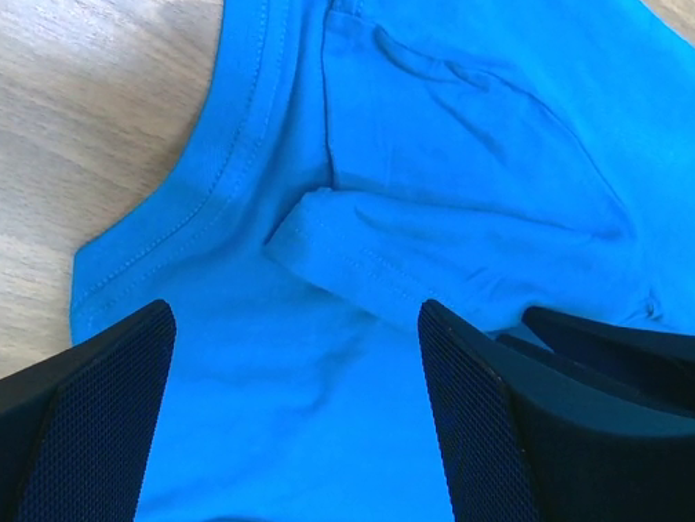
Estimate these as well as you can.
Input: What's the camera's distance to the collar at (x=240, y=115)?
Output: 18.7 centimetres.
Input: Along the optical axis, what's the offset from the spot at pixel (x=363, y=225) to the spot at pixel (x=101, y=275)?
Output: -3.1 centimetres.
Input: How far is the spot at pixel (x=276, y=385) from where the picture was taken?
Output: 22.9 centimetres.
